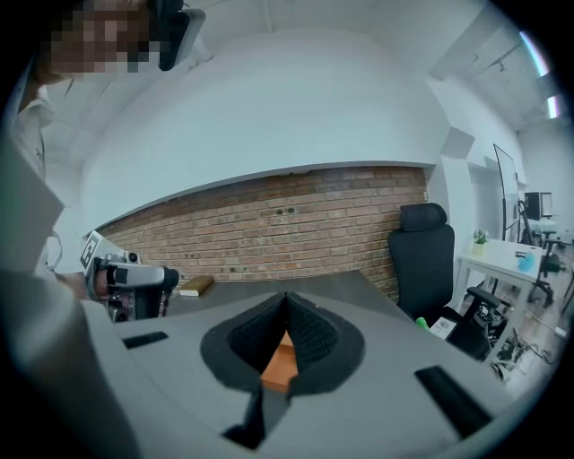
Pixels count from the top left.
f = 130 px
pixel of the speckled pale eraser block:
Not in view.
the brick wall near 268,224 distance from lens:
33.1 in.
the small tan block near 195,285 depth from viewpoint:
29.7 in.
